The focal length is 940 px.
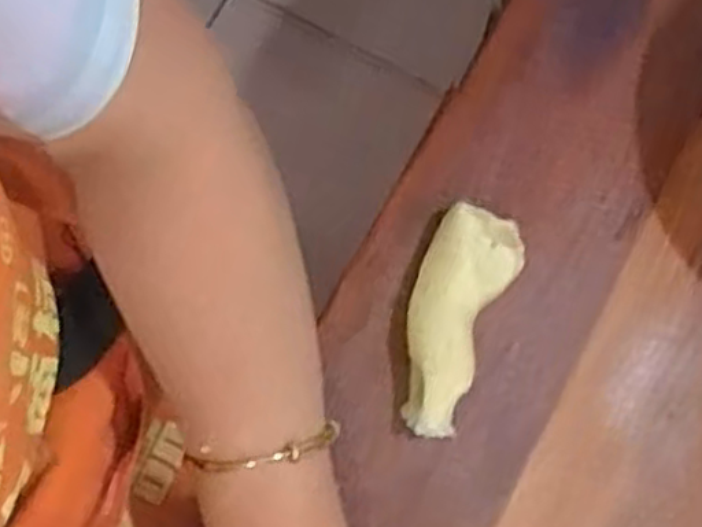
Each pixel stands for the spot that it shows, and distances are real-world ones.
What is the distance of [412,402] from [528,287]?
8.4 cm

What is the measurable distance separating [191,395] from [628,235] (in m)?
0.24

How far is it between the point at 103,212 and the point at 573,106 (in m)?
0.26

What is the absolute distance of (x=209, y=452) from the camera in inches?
14.76

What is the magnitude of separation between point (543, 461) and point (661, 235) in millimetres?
129

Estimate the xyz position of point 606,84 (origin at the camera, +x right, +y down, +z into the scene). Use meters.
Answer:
(0.130, -0.091, 0.487)

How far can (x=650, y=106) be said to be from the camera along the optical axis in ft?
1.58

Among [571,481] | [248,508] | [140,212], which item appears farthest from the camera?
[571,481]

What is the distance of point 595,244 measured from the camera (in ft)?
1.59

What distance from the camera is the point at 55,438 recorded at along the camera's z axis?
0.41 metres

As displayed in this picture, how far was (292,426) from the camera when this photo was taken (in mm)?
375

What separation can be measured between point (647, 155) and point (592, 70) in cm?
5.2

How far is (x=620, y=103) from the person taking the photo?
1.589 feet

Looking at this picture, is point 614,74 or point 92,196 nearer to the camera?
point 92,196

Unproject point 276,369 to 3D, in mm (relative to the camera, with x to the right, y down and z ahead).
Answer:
(-29, 41, 362)

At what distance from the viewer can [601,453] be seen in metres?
0.47

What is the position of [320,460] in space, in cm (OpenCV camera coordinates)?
(-1.3, 8.3, 39.7)

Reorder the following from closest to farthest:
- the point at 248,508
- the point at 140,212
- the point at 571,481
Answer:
the point at 140,212 → the point at 248,508 → the point at 571,481

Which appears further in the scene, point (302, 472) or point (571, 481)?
point (571, 481)

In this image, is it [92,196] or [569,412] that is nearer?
[92,196]

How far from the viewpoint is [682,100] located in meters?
0.47

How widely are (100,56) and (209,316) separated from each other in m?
0.11

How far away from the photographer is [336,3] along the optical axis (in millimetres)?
1607
